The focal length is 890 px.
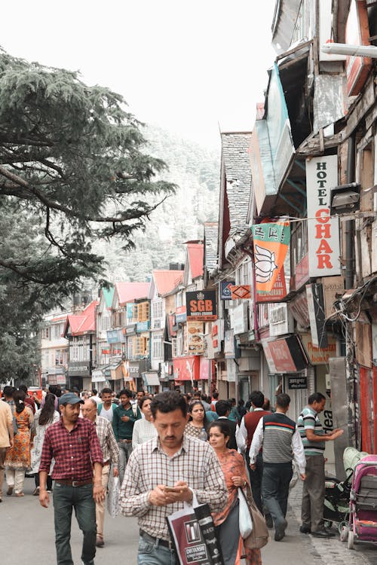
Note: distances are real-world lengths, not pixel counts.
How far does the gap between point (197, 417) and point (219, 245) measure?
29.4 metres

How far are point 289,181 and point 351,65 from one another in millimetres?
6730

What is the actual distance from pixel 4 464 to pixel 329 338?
294 inches

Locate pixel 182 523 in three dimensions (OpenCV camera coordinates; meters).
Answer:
(-0.03, 1.34, 4.93)

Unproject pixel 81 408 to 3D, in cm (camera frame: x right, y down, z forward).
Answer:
(-134, 159, 1112)

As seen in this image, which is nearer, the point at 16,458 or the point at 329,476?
the point at 329,476

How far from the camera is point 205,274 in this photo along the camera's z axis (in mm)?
48844

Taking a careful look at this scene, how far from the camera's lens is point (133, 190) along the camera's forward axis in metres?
21.2

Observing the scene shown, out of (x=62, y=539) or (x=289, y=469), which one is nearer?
(x=62, y=539)

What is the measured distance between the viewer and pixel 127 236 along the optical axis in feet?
75.5

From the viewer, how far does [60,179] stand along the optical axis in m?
22.2

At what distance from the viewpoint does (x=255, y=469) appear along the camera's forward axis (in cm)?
1235

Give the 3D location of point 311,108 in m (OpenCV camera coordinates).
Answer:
(2.70, -3.82, 19.39)

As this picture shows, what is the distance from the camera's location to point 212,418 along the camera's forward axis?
13133 millimetres

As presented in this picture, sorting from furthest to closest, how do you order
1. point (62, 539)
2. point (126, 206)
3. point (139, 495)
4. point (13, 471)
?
point (126, 206)
point (13, 471)
point (62, 539)
point (139, 495)

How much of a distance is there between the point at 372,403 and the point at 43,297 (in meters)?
13.4

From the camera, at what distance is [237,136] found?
38219 millimetres

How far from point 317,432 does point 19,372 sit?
33.8 m

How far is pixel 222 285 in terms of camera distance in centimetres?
4250

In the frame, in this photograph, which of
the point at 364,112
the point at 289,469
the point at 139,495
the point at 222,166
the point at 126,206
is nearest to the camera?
the point at 139,495

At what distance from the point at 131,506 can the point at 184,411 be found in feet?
2.05

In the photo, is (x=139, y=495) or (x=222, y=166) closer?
(x=139, y=495)

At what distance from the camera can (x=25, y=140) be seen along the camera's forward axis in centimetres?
2048
